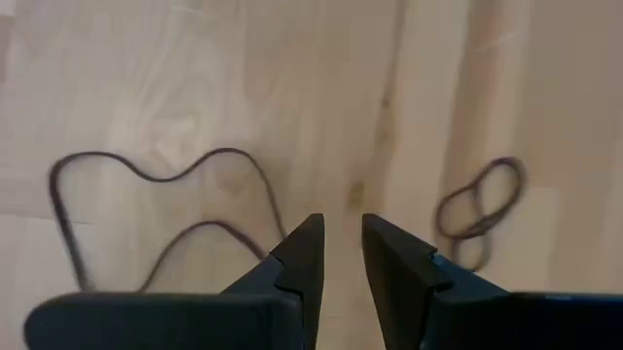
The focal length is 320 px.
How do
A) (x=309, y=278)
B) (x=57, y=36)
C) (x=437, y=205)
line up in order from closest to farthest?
1. (x=309, y=278)
2. (x=57, y=36)
3. (x=437, y=205)

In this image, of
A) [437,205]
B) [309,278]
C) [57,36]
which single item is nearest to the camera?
[309,278]

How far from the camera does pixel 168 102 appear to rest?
16.1 cm

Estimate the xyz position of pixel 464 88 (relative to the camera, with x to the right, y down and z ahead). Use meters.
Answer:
(0.095, -0.057, 0.199)

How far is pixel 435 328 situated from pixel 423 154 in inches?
5.91

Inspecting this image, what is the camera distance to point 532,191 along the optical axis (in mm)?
213

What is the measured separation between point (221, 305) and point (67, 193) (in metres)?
0.160

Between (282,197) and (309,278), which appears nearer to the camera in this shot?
(309,278)

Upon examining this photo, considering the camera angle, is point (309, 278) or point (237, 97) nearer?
point (309, 278)

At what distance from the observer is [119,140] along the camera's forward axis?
15.6 cm

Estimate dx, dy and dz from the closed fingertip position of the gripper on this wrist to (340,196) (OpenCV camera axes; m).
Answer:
(0.005, -0.008, 0.073)

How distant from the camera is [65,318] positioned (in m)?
0.036

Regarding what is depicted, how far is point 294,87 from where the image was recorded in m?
0.175

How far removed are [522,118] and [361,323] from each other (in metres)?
0.170

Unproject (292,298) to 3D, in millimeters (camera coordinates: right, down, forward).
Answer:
(-3, 19, 51)

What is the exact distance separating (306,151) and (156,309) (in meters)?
0.146

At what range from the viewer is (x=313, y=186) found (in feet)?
0.587

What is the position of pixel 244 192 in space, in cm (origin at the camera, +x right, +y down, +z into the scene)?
(-3.7, 0.7, 17.0)

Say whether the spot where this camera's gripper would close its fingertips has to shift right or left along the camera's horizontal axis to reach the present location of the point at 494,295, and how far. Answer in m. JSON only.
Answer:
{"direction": "right", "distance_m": 0.023}

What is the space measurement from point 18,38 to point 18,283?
0.115m

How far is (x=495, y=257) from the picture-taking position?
20.7cm

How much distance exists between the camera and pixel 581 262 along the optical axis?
22.4cm

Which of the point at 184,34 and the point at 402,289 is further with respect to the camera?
the point at 184,34

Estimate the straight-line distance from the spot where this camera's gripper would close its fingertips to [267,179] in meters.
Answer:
0.075

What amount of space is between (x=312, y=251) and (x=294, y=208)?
3.97 inches

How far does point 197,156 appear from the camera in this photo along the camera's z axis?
165mm

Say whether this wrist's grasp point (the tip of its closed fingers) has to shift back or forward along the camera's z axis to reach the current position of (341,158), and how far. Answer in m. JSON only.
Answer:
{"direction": "forward", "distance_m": 0.072}
